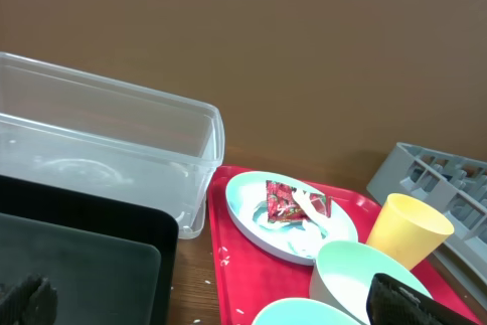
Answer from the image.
the light-blue plate at 293,240 L/R: right
depth of the red snack wrapper: 413 mm
the yellow cup lateral displacement: 226 mm to the right
